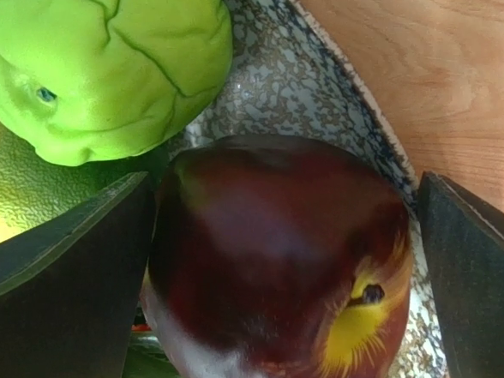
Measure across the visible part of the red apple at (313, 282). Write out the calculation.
Real size ≈ 6.8 cm
Edge pixels: (150, 256), (408, 298)
Size in the image = √((408 - 150)² + (298 - 256)²) = 261 px
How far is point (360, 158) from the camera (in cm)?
17.3
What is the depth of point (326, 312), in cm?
12.1
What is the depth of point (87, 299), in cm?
10.2
